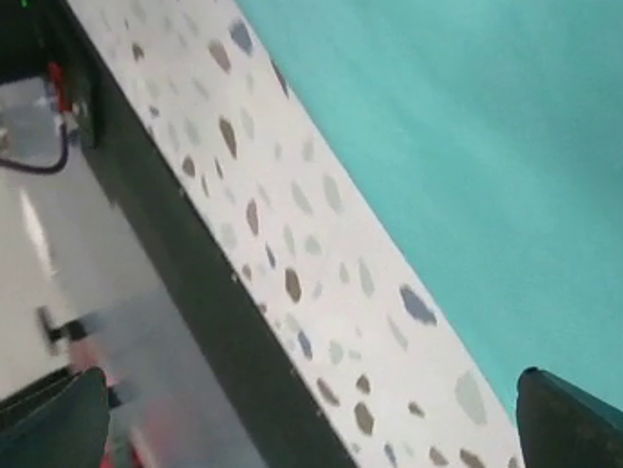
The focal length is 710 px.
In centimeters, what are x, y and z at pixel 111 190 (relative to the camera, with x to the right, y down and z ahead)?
(-15.4, -3.3, 55.5)

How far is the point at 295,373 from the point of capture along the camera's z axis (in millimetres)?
367

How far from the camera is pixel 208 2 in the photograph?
1.047 feet

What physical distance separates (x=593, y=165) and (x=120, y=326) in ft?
2.03

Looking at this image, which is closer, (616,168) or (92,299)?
(616,168)

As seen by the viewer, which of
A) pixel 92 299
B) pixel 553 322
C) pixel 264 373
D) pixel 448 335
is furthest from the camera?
pixel 92 299

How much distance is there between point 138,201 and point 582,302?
37.4cm

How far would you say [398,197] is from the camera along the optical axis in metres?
0.24

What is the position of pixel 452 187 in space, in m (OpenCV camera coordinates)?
(0.042, -0.014, 0.213)

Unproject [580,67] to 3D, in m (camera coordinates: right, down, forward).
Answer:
(0.060, -0.037, 0.162)

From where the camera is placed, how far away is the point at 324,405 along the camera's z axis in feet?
1.16

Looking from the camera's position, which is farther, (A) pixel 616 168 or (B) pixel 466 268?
(B) pixel 466 268

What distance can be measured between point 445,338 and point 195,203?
8.42 inches

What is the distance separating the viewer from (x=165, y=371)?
612mm

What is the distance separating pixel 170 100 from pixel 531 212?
0.26 metres

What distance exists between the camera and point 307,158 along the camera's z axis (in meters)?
0.29

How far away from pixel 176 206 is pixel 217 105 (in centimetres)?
11.2

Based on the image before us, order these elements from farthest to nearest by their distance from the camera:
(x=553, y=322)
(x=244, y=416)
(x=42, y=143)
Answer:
(x=42, y=143), (x=244, y=416), (x=553, y=322)

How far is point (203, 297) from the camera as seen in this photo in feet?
1.48

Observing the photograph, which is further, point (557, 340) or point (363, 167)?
point (363, 167)

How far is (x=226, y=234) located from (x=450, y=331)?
0.18m

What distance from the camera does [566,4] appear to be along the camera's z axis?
161 mm

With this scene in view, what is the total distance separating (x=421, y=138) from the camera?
0.716ft
